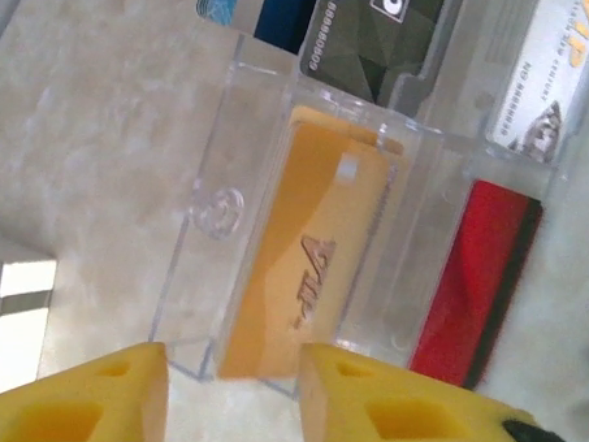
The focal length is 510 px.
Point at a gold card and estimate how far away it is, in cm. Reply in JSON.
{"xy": [333, 186], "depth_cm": 16.5}
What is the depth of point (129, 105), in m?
0.312
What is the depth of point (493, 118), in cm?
17.0
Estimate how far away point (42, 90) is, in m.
0.352
